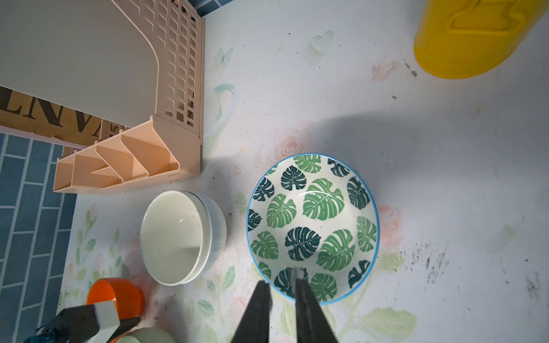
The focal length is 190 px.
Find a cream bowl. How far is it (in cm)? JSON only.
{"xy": [171, 237], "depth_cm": 29.7}
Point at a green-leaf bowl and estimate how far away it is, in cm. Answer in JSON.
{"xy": [311, 222], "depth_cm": 22.3}
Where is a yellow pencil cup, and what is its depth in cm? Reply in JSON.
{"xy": [475, 39], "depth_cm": 16.9}
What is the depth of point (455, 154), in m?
0.21
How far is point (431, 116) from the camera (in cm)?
22.0
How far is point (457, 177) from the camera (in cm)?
20.3
